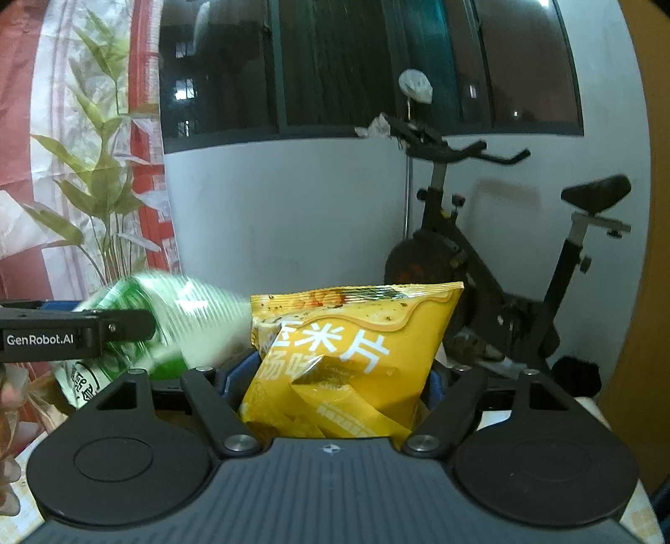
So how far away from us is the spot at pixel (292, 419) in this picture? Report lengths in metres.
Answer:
0.087 m
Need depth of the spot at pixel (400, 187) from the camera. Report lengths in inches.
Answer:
59.0 in
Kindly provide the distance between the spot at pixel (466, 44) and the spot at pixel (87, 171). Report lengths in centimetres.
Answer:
166.2 cm
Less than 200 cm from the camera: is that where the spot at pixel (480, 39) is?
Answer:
Yes
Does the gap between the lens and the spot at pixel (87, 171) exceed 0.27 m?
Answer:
Yes
